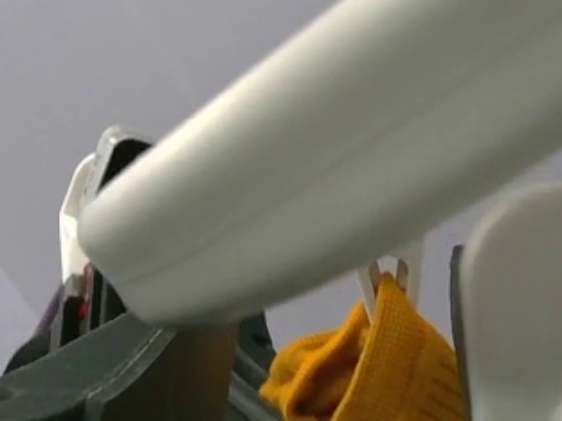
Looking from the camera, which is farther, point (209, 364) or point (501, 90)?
point (209, 364)

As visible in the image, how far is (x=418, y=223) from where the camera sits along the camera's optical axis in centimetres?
7.1

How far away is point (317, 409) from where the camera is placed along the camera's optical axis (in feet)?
0.575

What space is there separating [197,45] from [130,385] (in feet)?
1.952

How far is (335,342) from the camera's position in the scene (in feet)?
0.566

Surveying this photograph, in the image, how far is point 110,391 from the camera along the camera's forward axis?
0.071m

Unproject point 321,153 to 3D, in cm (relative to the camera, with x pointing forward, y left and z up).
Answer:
(7.0, -0.4, 0.6)

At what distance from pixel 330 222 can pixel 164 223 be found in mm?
20

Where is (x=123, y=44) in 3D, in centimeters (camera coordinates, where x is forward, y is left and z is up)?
(67.7, 14.8, 15.8)

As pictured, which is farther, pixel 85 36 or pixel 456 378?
pixel 85 36

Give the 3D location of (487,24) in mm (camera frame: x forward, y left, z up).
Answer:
(60, -18, 16)

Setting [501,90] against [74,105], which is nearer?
[501,90]

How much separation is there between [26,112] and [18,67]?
2.00 inches

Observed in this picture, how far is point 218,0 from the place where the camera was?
0.610 metres

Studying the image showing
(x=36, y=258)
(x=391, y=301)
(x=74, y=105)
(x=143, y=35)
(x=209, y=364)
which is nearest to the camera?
(x=209, y=364)

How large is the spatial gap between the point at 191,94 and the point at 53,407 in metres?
0.624

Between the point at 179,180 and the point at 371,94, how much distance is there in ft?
0.083

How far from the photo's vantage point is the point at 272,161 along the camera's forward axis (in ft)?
0.238

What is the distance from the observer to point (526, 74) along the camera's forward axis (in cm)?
6.0

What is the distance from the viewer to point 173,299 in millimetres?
86

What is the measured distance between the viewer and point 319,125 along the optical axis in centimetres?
6.9

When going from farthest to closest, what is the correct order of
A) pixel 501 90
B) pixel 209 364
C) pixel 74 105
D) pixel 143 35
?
1. pixel 74 105
2. pixel 143 35
3. pixel 209 364
4. pixel 501 90
